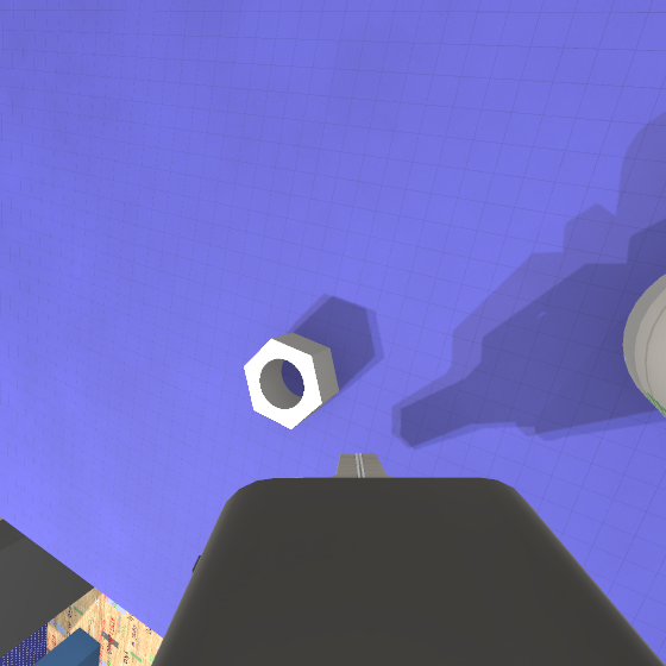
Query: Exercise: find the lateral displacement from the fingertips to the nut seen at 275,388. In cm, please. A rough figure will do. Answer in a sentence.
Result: The lateral offset of the nut seen at 275,388 from the gripper fingertips is 3 cm left.
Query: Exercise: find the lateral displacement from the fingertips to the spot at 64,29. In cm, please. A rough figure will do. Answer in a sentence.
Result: The lateral offset of the spot at 64,29 from the gripper fingertips is 14 cm left.
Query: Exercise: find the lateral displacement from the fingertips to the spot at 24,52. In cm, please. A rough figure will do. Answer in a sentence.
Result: The lateral offset of the spot at 24,52 from the gripper fingertips is 17 cm left.
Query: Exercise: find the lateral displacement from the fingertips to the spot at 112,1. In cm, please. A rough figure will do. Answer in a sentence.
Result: The lateral offset of the spot at 112,1 from the gripper fingertips is 11 cm left.
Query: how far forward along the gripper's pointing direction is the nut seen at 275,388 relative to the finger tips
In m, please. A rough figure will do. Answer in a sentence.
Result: The approach depth from the fingertips to the nut seen at 275,388 is about 0.02 m.
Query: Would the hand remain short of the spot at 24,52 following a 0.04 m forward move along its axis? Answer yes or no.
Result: yes
